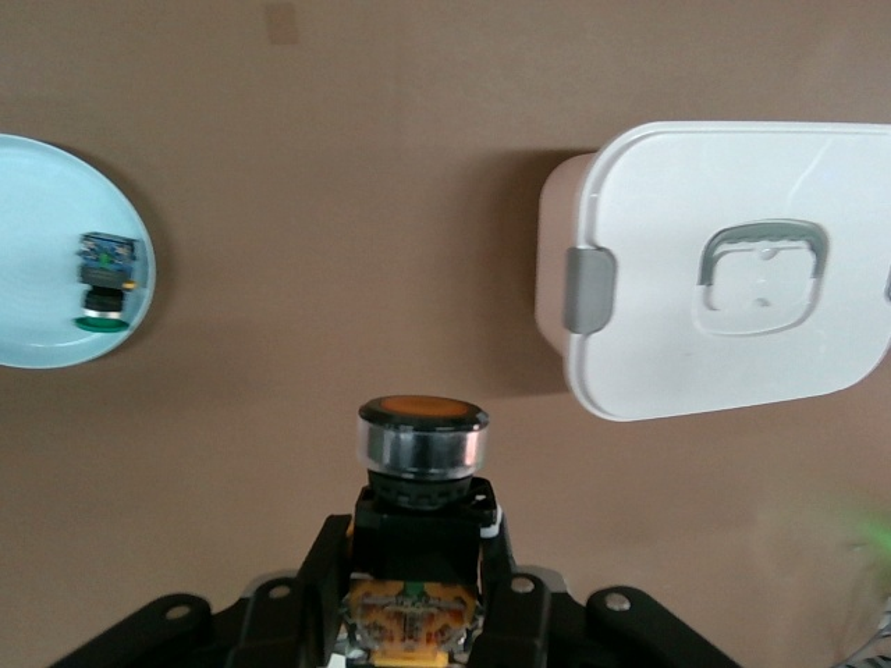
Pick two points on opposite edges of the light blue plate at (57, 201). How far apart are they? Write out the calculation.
Physical size ≈ 16.6 cm
Edges: (77, 159), (77, 362)
Size in the image = 362 − 159 = 203 px
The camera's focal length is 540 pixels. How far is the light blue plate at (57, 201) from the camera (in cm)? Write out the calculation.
Distance = focal length × physical size / size in the image = 540 × 16.6 / 203 = 44.2 cm
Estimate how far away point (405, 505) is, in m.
0.138
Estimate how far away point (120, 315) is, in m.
0.443
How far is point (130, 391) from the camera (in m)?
0.489
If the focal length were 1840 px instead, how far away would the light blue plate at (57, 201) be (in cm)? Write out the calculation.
Distance = focal length × physical size / size in the image = 1840 × 16.6 / 203 = 150.5 cm
